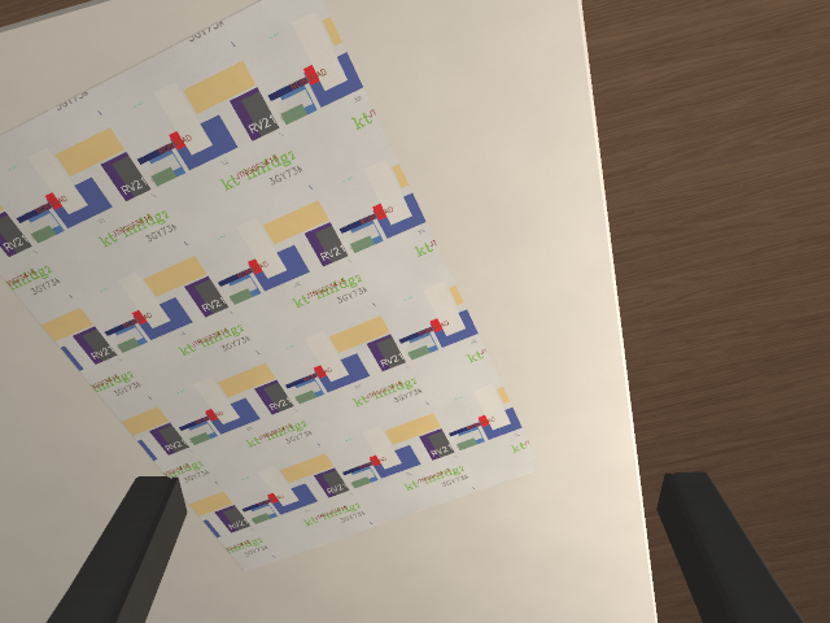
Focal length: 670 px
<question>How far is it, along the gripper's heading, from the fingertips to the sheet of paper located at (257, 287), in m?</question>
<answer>About 0.216 m.</answer>
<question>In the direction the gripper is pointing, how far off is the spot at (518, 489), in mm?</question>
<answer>About 214 mm.</answer>
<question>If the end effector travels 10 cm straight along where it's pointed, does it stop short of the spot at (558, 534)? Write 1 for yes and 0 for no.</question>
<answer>1</answer>
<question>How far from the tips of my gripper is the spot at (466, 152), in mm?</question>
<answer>About 223 mm.</answer>
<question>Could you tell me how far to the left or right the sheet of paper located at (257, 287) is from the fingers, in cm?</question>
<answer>Left 8.4 cm.</answer>
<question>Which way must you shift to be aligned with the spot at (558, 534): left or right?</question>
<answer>Right.</answer>
